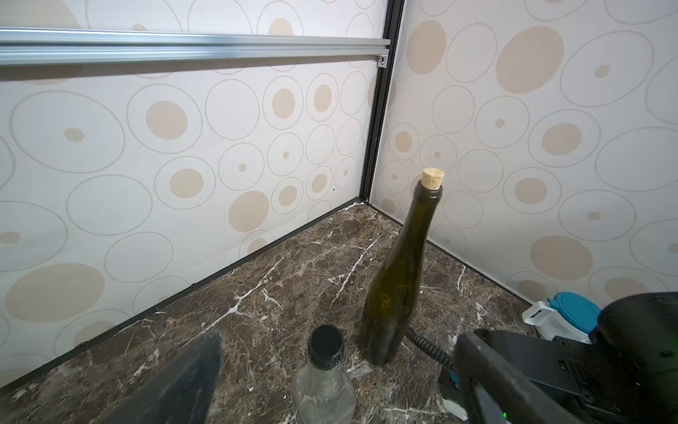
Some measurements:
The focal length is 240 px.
Looking through the camera, the dark green corked wine bottle is about 324 mm away.
The black cap is roughly 27 mm across.
Relative to the camera, the cork sits at a depth of 247 mm.
